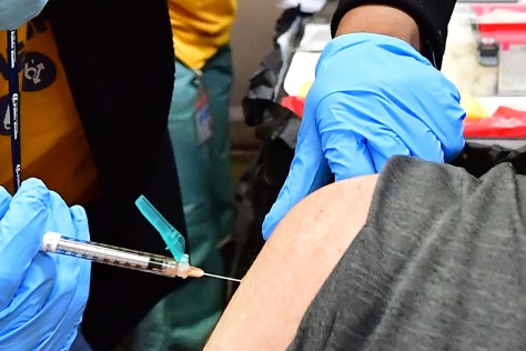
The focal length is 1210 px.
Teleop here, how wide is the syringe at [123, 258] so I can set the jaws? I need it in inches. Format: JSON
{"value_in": 0.4}

